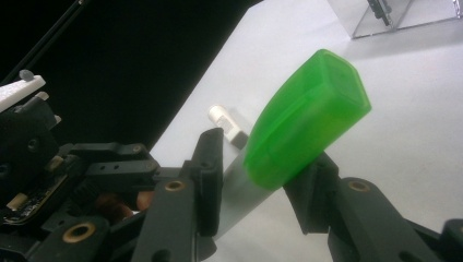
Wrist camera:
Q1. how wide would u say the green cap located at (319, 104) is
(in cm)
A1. 2.1 centimeters

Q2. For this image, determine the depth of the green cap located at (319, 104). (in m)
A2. 0.057 meters

